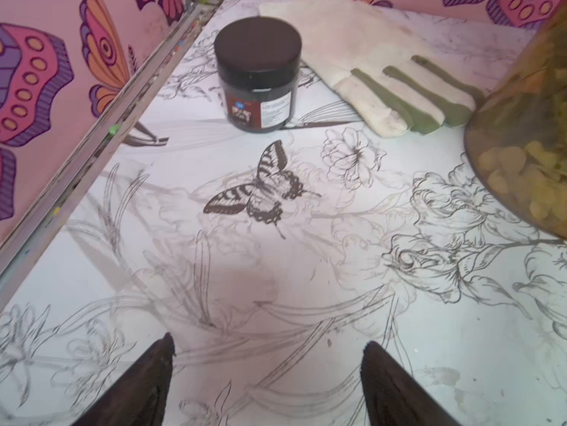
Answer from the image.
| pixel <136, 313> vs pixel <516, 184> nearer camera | pixel <136, 313> |
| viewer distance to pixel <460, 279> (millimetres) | 181 |
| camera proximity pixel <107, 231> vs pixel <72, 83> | pixel <107, 231> |
